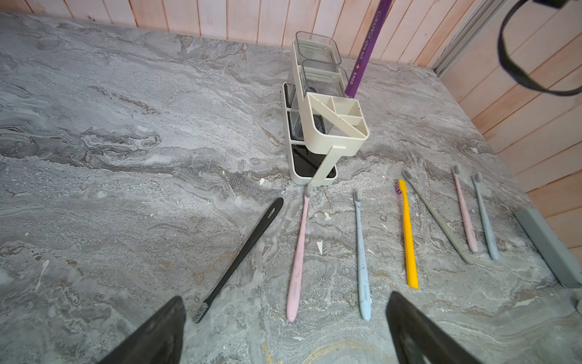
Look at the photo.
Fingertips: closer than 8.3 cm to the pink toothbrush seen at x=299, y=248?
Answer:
no
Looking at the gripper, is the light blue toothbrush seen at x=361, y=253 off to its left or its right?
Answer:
The answer is right.
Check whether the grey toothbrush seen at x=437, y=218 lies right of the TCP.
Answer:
yes
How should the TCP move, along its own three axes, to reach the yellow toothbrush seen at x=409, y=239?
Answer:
The fingertips will meet the yellow toothbrush seen at x=409, y=239 after a gripper-frame move of 19.9 cm right, 13.2 cm down and 19.4 cm forward.
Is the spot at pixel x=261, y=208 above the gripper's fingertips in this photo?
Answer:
Yes.
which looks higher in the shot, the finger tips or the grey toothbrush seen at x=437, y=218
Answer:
The grey toothbrush seen at x=437, y=218 is higher in the shot.
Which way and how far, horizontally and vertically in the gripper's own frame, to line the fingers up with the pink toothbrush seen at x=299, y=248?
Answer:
Aligning the claw with the pink toothbrush seen at x=299, y=248 in the gripper's own frame takes 1.9 cm right and 11.5 cm down.
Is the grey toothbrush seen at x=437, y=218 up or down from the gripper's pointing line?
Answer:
In the gripper's frame, the vertical direction toward the grey toothbrush seen at x=437, y=218 is down.
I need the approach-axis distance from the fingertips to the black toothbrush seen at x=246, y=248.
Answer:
About 14.6 cm, forward only.
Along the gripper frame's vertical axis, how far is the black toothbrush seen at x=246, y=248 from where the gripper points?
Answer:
The TCP, moving up or down in the gripper frame to center on the black toothbrush seen at x=246, y=248, needs to go 10.4 cm down.
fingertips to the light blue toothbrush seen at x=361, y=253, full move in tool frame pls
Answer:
It's 11.3 cm right, 13.3 cm down and 16.7 cm forward.
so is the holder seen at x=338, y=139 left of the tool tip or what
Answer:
no
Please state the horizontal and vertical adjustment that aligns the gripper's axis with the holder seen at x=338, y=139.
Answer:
The alignment correction needed for the holder seen at x=338, y=139 in the gripper's own frame is 6.6 cm right and 2.1 cm up.
